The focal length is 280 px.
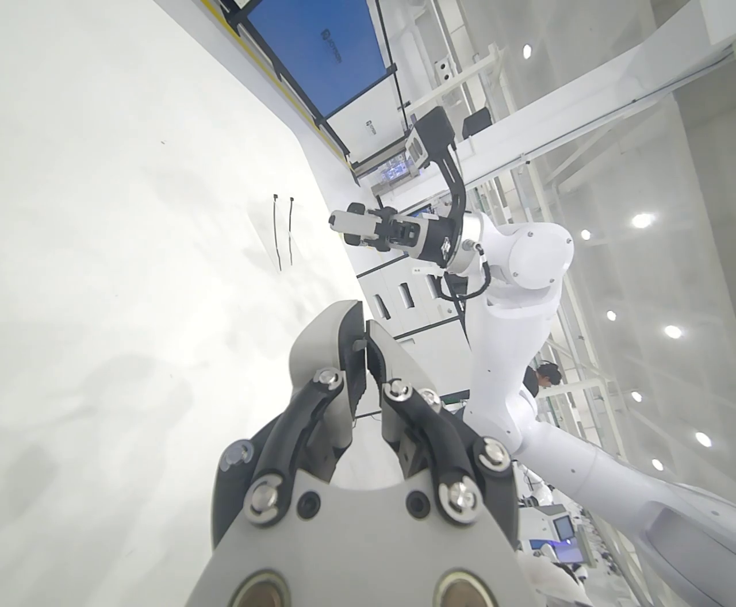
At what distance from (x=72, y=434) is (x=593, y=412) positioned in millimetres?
5756

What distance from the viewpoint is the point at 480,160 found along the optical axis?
281.7cm

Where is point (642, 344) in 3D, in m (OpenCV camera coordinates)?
(3.517, 0.288, 3.157)

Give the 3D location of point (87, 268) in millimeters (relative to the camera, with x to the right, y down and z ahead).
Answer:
(-181, -35, 167)

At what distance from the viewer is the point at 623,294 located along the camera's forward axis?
10.636 ft

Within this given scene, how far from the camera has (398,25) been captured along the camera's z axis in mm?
3228

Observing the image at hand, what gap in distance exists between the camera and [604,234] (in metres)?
3.268

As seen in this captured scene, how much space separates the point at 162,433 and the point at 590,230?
4799mm

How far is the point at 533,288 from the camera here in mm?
296

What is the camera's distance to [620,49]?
6.639ft

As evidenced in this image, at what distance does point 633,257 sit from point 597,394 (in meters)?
2.348

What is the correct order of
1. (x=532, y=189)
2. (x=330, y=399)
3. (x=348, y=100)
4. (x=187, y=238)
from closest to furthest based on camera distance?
1. (x=330, y=399)
2. (x=187, y=238)
3. (x=348, y=100)
4. (x=532, y=189)

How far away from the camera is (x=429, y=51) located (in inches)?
135.40

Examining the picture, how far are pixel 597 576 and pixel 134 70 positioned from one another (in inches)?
217.92

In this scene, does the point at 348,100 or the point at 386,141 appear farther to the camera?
the point at 386,141

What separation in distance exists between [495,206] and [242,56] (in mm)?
4224

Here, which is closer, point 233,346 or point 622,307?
point 233,346

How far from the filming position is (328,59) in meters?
2.145

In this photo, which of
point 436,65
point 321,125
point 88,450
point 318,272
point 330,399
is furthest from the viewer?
point 436,65

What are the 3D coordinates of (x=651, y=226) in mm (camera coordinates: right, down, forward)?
(2977, -975, 2558)

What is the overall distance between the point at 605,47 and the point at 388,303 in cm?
321.4

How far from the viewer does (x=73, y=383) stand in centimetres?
14.2

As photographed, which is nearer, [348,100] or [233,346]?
[233,346]
